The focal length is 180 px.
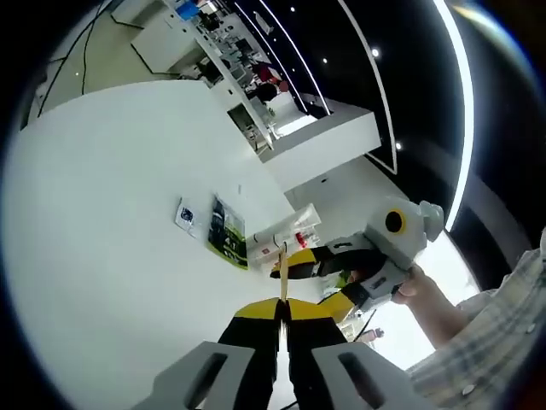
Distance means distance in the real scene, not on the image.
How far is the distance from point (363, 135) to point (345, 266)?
306.6 cm

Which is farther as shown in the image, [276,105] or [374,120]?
[276,105]

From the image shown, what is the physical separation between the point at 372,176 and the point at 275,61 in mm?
5028

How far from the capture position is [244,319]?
0.260 ft

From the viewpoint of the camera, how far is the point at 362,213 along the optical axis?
9.332 ft

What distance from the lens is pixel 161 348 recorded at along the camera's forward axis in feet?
0.403

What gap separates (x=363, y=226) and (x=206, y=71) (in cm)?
362.8

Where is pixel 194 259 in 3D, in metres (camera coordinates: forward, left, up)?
(0.254, 0.135, -0.067)

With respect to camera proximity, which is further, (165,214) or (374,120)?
(374,120)

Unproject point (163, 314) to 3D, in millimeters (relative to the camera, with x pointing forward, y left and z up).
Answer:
(153, 137, -114)

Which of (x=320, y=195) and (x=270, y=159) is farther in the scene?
(x=320, y=195)

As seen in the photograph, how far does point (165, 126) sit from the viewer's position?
0.980 ft

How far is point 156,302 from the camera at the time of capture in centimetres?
15.3

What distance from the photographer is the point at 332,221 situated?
9.842 feet

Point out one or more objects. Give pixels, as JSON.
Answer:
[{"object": "white table", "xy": [111, 213]}, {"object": "thin gold sachet", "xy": [282, 286]}, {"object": "small clear packet", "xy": [188, 215]}]

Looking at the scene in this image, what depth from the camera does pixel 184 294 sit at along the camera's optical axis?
0.201 metres

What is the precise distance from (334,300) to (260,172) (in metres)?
0.869

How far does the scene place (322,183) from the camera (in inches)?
143.98
